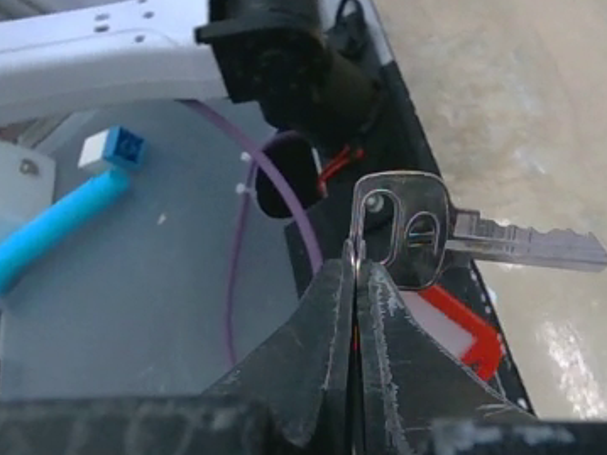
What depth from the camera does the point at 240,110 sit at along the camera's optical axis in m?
0.66

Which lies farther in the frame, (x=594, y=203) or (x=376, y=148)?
(x=376, y=148)

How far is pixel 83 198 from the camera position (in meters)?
0.72

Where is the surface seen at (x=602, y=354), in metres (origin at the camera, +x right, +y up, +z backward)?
(0.154, -0.065, -0.369)

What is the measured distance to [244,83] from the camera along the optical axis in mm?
451

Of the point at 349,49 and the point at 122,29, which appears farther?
the point at 349,49

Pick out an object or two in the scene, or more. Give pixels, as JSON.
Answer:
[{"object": "silver key", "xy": [521, 244]}, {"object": "keyring", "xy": [376, 208]}]

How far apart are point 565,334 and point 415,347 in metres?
0.32

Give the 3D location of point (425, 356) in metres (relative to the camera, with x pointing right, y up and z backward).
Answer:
(0.016, -0.017, -0.095)

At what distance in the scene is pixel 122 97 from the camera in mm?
465

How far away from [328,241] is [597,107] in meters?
0.20

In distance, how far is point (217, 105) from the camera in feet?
2.27

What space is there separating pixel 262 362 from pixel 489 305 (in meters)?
0.35

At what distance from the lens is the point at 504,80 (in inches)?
18.71

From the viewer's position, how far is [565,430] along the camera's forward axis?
0.03 m

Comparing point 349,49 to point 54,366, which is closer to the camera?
point 349,49

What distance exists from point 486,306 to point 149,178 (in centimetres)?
39.5

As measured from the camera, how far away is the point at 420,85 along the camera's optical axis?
52.7 centimetres
